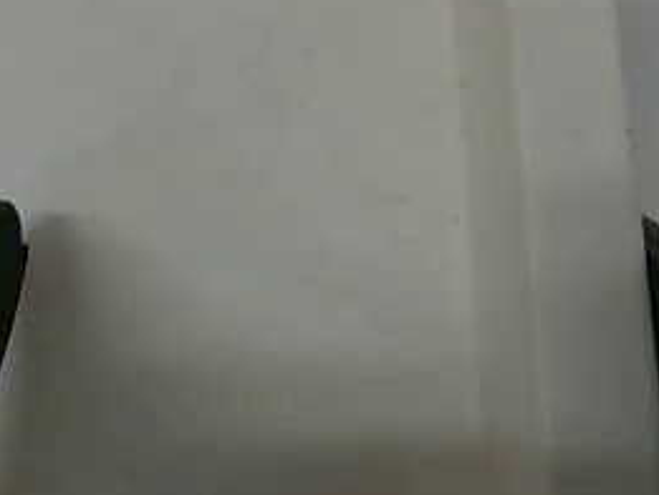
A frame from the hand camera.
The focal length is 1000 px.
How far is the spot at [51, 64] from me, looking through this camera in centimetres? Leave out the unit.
16.0

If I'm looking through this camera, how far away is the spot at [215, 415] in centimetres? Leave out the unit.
14.9

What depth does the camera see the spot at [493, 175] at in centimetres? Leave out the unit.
13.7

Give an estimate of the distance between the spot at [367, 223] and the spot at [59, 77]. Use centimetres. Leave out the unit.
5.6

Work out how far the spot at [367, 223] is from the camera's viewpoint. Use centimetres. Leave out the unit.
15.3

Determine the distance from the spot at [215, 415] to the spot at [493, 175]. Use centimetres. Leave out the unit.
5.3

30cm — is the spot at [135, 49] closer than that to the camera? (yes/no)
yes

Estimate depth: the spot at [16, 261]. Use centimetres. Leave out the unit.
14.9

